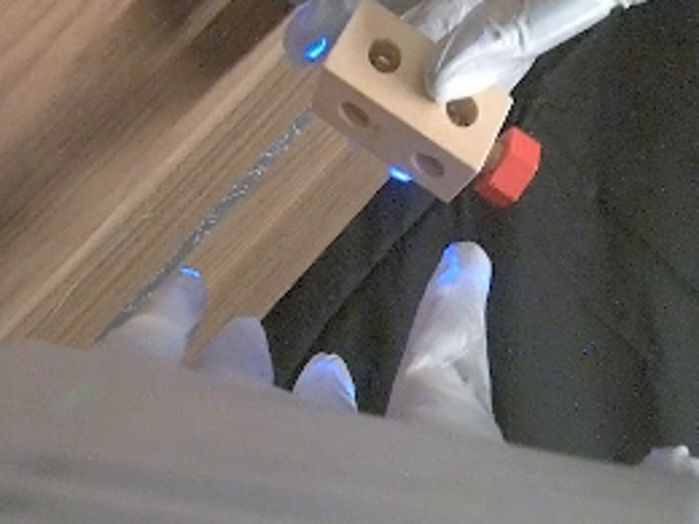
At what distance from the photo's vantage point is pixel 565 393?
2.002 feet

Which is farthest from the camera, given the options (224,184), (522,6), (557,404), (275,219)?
(557,404)

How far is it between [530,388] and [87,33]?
523 mm

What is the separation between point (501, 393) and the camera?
0.612m

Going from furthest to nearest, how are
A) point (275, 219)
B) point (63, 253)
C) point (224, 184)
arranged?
point (275, 219)
point (224, 184)
point (63, 253)

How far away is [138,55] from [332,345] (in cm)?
41.9

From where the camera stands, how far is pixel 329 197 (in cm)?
54.1

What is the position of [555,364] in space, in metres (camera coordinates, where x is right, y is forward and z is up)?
(0.217, 0.617, -0.100)

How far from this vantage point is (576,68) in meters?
0.693

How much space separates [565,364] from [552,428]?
0.064 meters

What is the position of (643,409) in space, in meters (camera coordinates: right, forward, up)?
(0.307, 0.604, -0.143)

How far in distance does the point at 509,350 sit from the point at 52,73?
509 mm

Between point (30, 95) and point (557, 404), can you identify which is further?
point (557, 404)

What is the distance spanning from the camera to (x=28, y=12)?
19.7 centimetres

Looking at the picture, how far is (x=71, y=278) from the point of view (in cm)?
31.3

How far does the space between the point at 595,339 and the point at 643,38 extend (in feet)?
1.105

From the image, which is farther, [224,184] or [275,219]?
[275,219]

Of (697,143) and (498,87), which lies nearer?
(498,87)

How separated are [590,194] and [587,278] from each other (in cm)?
8.8

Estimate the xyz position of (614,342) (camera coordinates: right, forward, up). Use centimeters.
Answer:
(28.2, 62.1, -8.0)

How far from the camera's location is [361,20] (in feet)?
0.716

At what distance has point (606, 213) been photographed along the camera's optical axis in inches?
25.69

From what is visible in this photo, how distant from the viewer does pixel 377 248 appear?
64.5cm
